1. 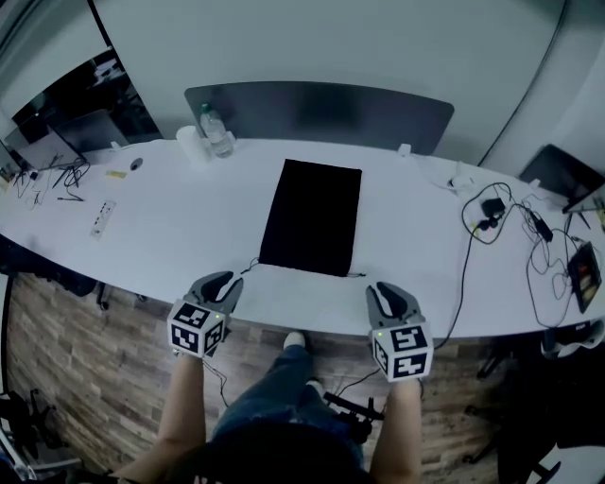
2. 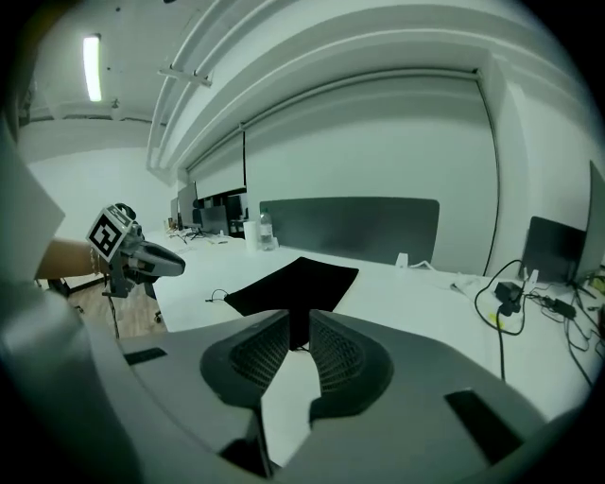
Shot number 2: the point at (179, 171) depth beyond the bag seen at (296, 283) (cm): 146
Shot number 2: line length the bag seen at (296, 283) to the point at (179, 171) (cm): 290
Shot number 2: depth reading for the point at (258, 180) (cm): 109
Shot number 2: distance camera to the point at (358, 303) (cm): 31
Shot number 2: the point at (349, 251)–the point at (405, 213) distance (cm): 25
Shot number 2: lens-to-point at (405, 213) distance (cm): 42
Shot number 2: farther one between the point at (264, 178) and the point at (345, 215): point at (264, 178)
